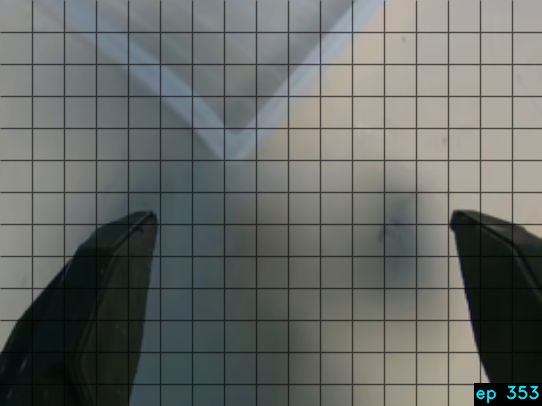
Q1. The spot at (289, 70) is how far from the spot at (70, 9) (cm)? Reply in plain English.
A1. They're about 8.8cm apart.

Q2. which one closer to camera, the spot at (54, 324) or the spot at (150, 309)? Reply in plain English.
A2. The spot at (54, 324) is nearer the lens.

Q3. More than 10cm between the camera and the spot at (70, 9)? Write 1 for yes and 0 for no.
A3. 1

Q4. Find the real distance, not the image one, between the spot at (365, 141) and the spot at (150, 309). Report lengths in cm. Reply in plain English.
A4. Looks like 8.8cm.

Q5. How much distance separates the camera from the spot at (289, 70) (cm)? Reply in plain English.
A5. Somewhere near 18.0cm.

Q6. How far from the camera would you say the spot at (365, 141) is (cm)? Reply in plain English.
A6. The spot at (365, 141) sits about 17.1cm away.

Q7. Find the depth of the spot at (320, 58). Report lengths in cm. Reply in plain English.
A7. Somewhere near 18.0cm.

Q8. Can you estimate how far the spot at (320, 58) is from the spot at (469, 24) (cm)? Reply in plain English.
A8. 5.3cm or so.

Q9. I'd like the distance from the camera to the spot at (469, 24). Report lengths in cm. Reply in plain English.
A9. Looks like 18.0cm.

